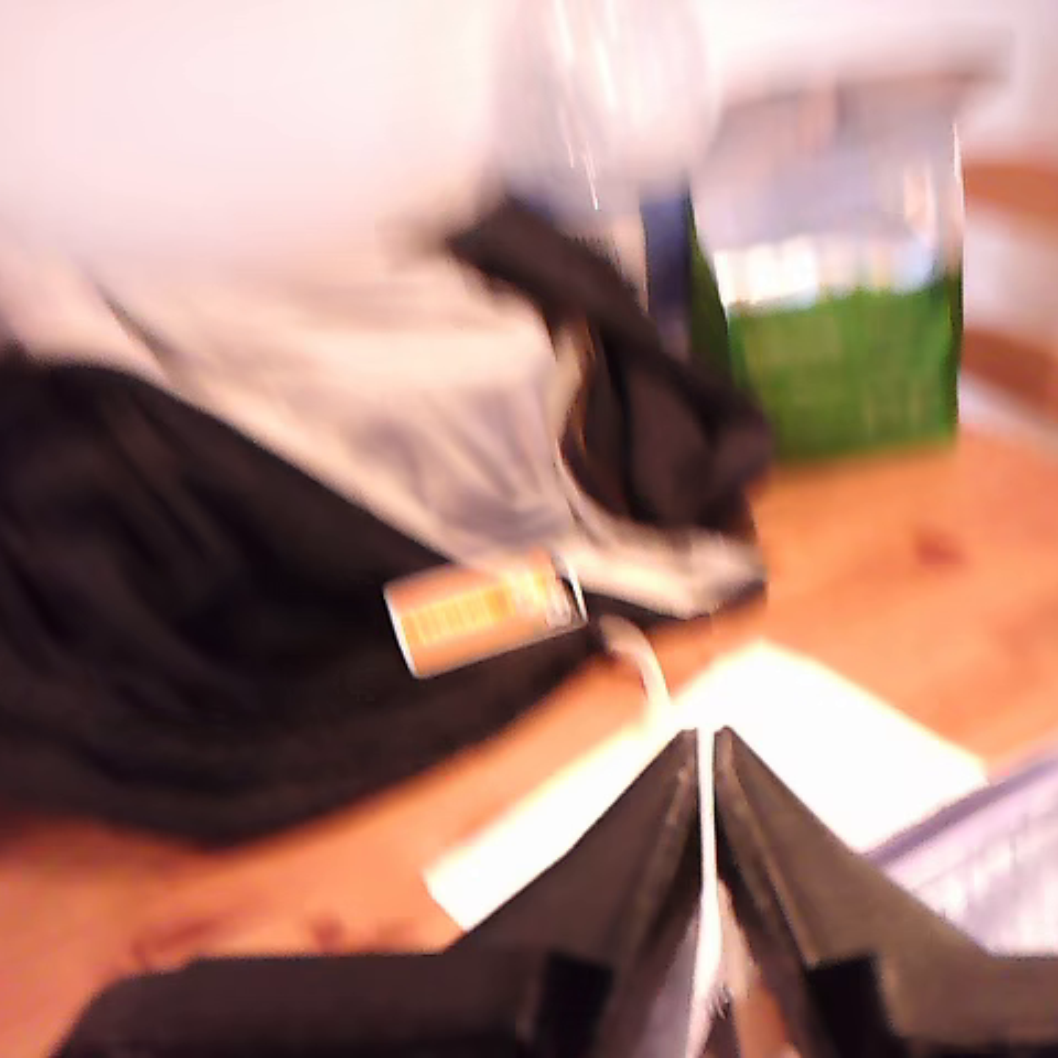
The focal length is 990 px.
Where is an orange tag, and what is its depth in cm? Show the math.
Pixel: (459, 616)
Endpoints: (394, 632), (574, 581)
Span in pixels = √((574 - 394)² + (632 - 581)²) = 187 px
Physical span ≈ 10.0 cm
Depth = focal length × physical span / span in pixels = 990 × 10.0 / 187 = 52.9 cm
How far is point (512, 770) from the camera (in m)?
0.457
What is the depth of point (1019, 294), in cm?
113.9
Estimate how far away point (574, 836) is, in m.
0.422
